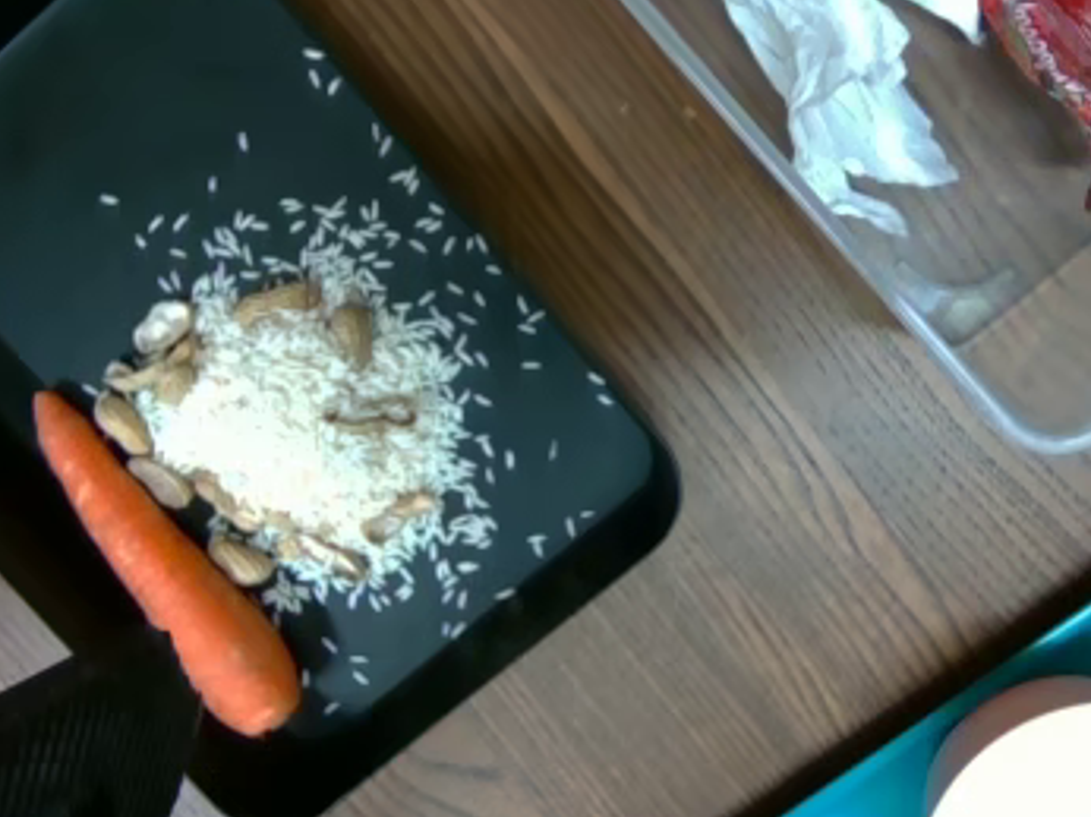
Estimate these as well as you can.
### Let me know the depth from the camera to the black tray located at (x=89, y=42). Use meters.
About 0.33 m from the camera.

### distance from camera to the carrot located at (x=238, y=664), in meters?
0.33 m from the camera.

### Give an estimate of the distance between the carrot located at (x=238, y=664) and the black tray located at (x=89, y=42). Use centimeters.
I get 21 cm.

